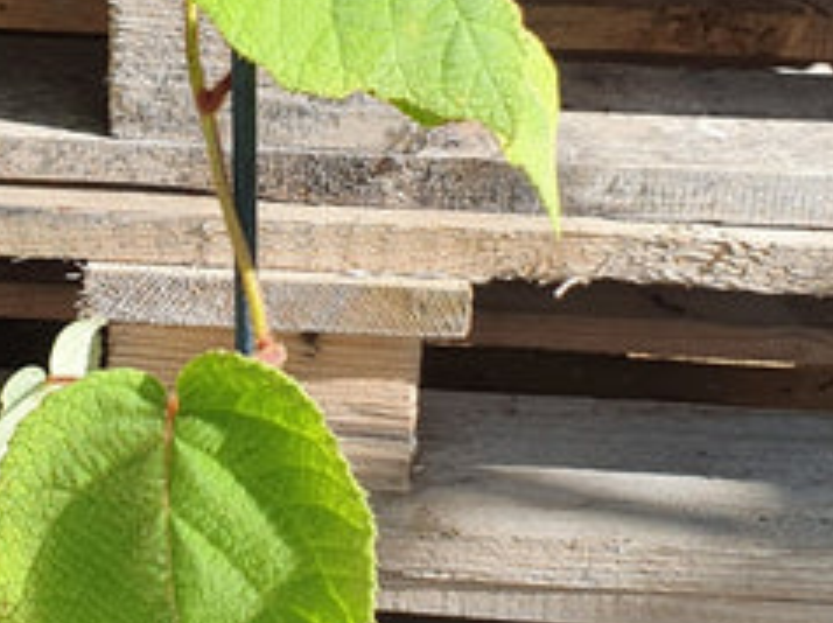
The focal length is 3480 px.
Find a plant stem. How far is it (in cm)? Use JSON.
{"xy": [225, 190], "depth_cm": 93.4}
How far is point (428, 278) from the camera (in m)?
1.13
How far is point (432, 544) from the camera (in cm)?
118.8
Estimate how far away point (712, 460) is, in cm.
121.9
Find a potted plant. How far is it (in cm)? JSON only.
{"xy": [232, 481], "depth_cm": 89.2}
